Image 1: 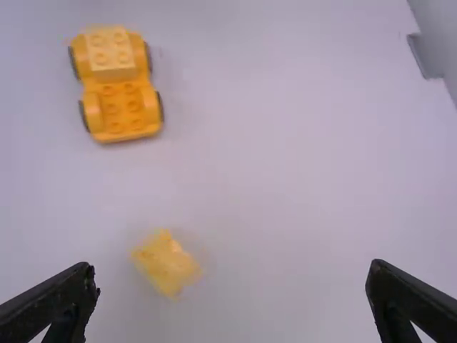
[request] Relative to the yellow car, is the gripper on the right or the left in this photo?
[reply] right
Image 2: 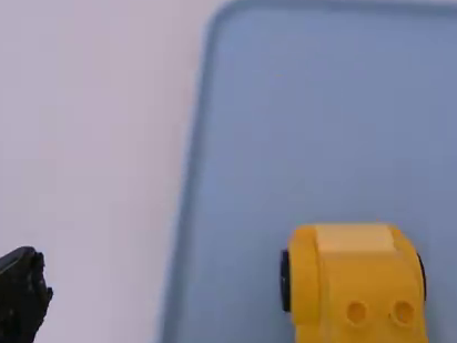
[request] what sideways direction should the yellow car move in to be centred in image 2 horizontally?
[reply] left
